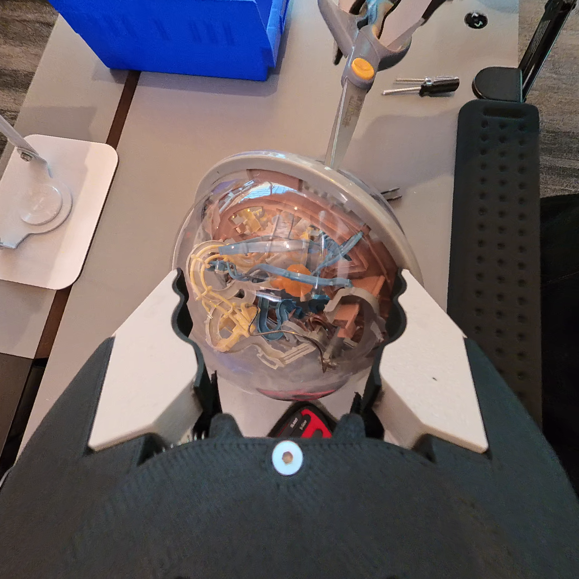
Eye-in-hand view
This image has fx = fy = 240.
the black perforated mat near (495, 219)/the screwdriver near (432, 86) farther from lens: The screwdriver.
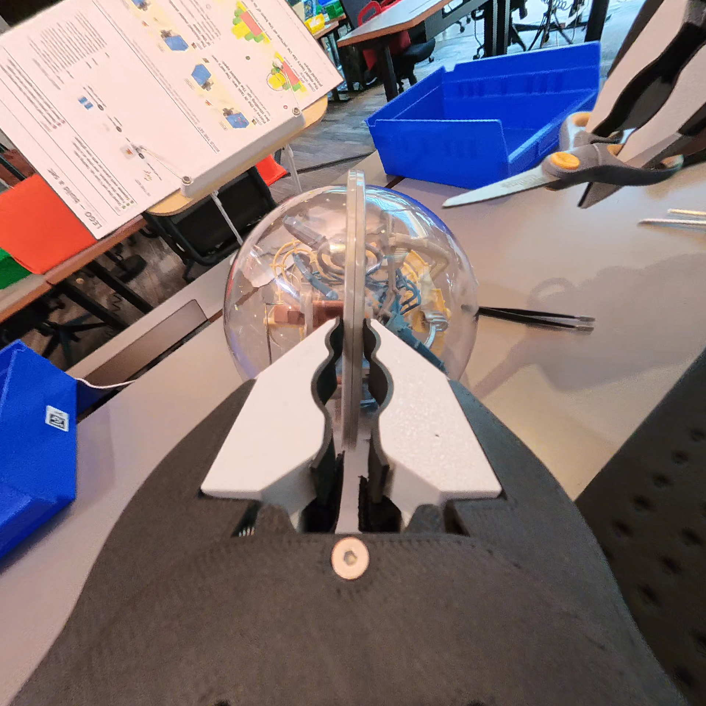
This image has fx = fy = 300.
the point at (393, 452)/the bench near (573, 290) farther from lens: The bench near (573, 290).
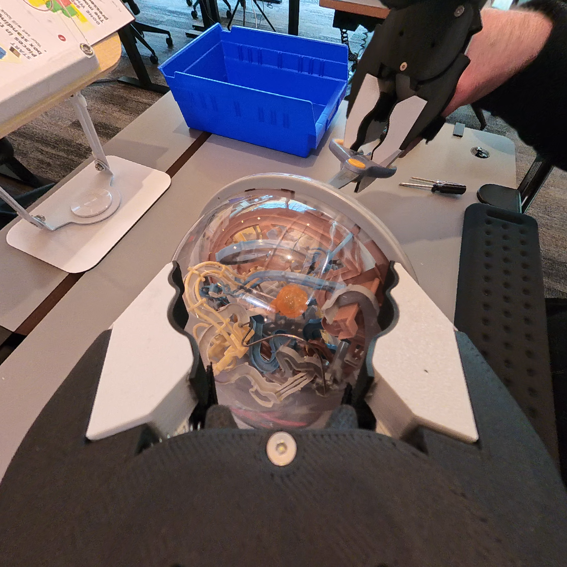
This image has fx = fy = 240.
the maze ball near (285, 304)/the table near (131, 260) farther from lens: The table.
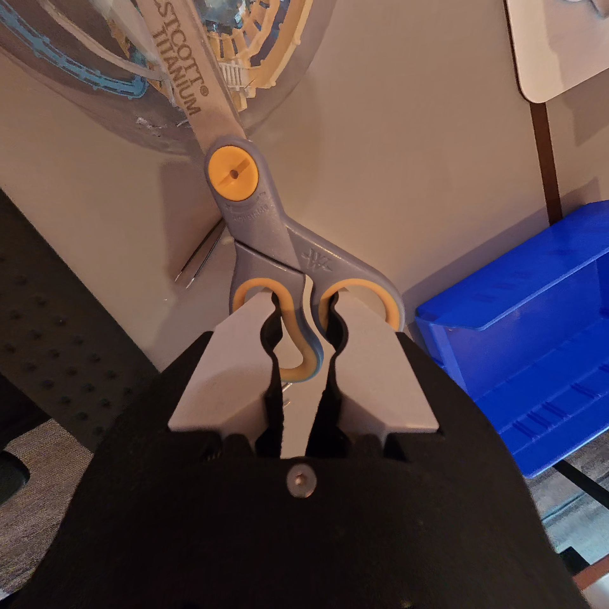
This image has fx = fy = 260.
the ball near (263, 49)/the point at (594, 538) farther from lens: The point at (594, 538).
